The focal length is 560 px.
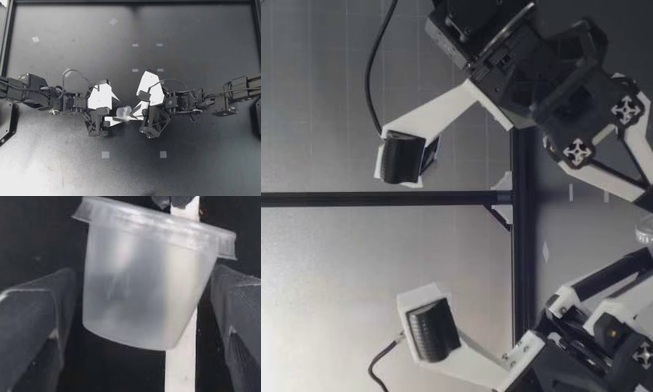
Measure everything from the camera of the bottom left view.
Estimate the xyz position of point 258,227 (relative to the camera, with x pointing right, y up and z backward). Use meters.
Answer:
(0.040, 0.021, -0.175)

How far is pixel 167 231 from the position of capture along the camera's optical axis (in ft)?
0.41

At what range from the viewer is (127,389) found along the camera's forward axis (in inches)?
6.53

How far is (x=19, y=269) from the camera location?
0.568 ft

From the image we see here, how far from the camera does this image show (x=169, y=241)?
0.13m

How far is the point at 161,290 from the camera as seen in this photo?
133mm

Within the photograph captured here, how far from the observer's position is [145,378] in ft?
0.55

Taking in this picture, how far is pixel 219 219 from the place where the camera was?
17.6 cm

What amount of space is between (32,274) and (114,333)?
0.04 m

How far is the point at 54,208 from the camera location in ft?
0.58

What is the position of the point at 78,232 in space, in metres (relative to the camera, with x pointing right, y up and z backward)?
(-0.016, 0.019, -0.176)

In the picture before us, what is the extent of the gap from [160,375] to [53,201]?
6.4 cm

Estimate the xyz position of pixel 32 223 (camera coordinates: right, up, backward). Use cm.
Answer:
(-3.1, 2.2, -17.6)

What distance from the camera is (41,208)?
0.18 metres

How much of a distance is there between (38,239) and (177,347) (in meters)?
0.05
